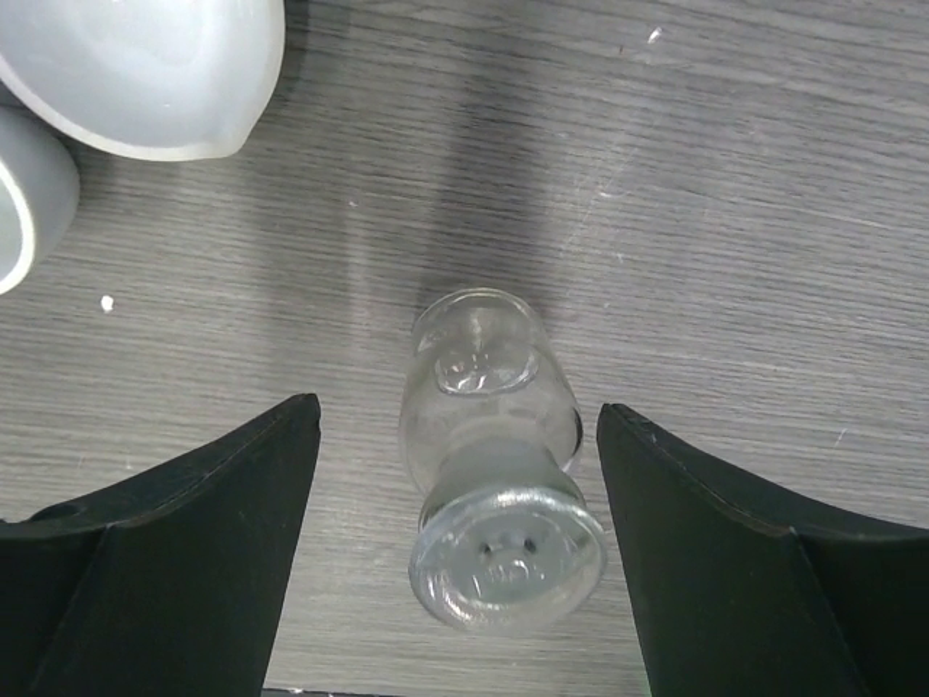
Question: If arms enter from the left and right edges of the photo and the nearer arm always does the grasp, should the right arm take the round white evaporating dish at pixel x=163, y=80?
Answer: no

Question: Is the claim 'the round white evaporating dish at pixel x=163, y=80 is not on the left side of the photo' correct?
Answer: no

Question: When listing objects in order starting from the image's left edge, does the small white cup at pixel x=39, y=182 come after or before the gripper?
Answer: before

